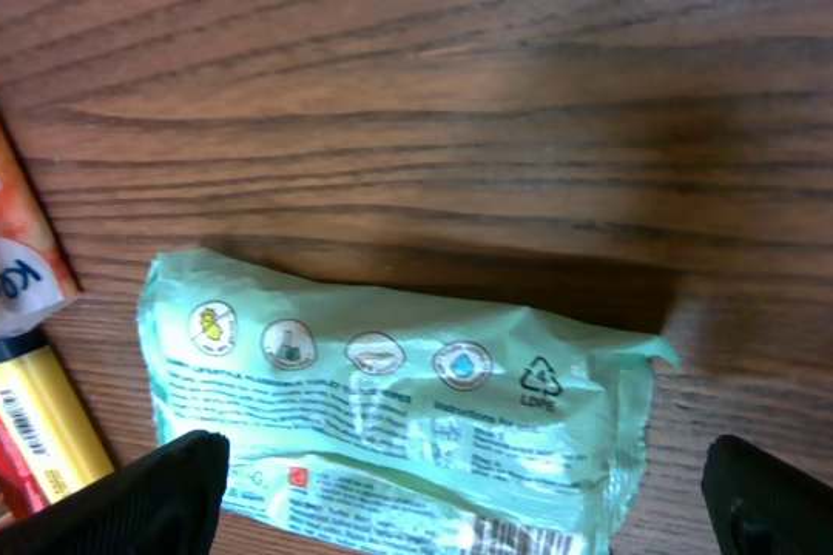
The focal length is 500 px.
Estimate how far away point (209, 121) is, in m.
0.126
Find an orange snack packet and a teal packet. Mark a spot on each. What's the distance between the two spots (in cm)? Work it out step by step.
Orange snack packet: pixel (28, 285), depth ≈ 14.8 cm
Teal packet: pixel (429, 417), depth ≈ 10.9 cm
Offset across the image ≈ 12.6 cm
Depth offset = 14.8 − 10.9 = 3.9 cm
Straight-line distance = √(offset across the image² + depth offset²) = √(12.6² + 3.9²) = 13.2 cm
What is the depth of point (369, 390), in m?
0.111
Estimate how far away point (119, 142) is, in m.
0.136
